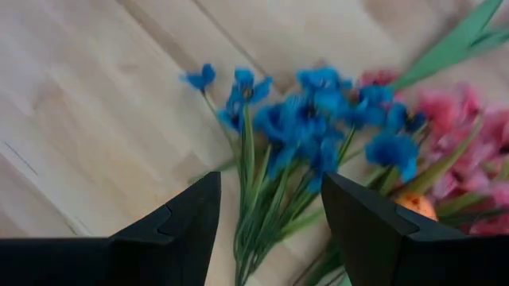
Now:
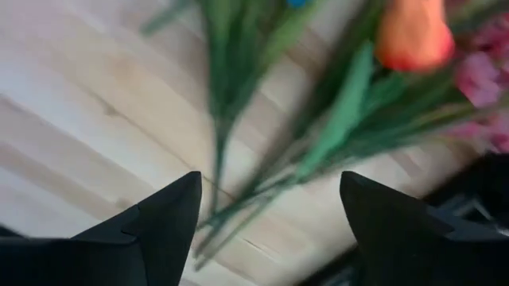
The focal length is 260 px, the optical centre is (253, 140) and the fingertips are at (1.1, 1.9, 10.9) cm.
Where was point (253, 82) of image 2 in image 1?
[272, 244]
